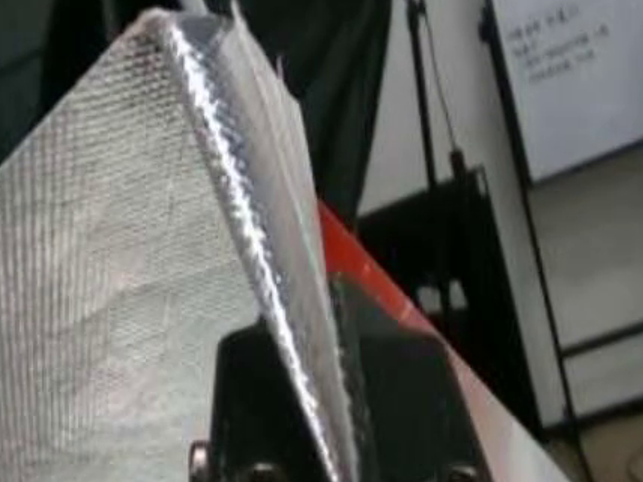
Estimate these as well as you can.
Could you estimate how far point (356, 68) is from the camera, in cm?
Around 135.4 cm.
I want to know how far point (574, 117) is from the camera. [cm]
Close to 236.6 cm.
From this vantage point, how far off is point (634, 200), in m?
Estimated at 2.621 m.
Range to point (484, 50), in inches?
100.8 in.
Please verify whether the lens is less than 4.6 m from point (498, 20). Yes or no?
yes
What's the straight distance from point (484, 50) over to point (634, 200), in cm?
approx 65.6 cm
